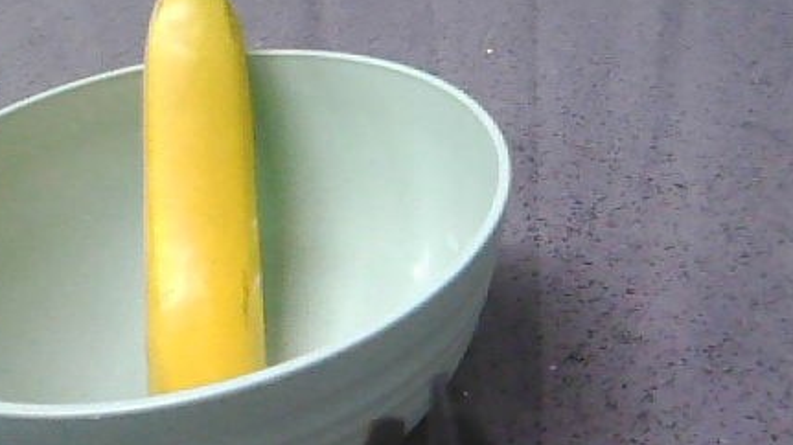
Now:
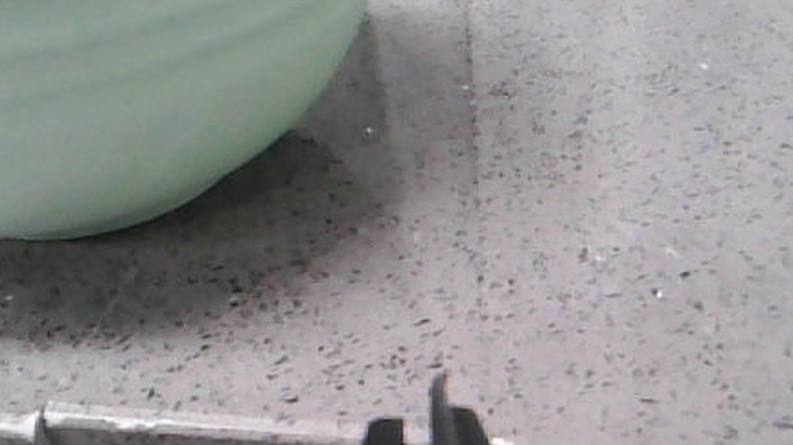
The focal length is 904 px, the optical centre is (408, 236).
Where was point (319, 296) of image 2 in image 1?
out of view
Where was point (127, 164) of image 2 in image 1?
out of view
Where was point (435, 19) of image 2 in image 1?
[519, 261]
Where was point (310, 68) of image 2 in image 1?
hidden
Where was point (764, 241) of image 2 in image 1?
out of view
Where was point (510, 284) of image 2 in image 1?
out of view
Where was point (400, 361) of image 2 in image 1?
out of view
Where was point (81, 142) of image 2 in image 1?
out of view
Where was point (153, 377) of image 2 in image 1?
out of view
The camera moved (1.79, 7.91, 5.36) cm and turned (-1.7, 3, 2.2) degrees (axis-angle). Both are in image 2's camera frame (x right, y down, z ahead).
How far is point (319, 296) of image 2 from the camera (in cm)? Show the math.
Match in image 1: out of view, so can't triangulate
Estimated depth ≈ 21.4 cm
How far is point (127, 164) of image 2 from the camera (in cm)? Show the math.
Match in image 1: out of view, so can't triangulate
Estimated depth ≈ 19.2 cm
